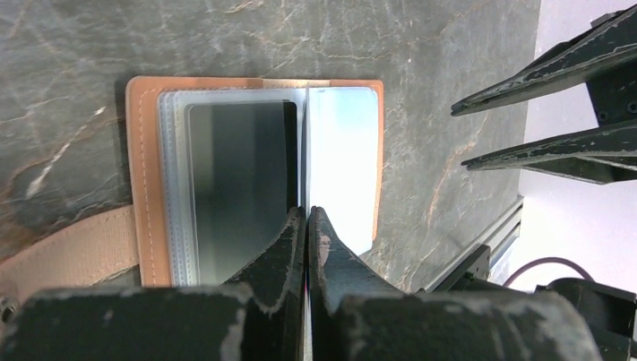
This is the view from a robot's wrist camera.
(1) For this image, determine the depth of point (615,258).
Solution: Close to 58.0 centimeters.
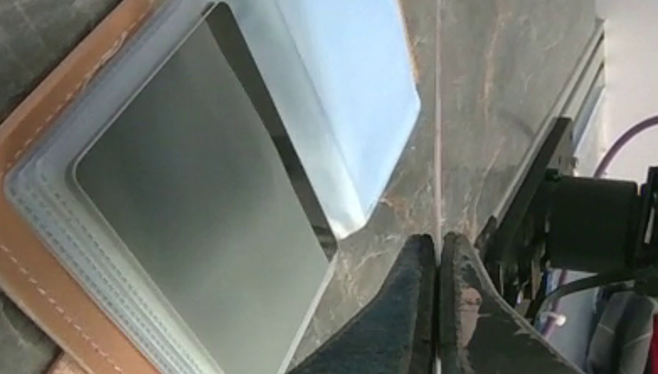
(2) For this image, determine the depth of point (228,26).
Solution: Close to 16.3 centimeters.
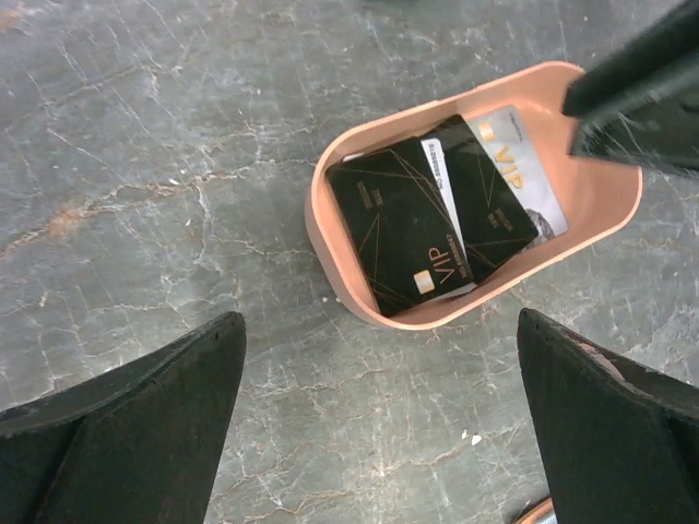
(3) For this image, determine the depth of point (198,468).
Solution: Close to 11.3 centimeters.
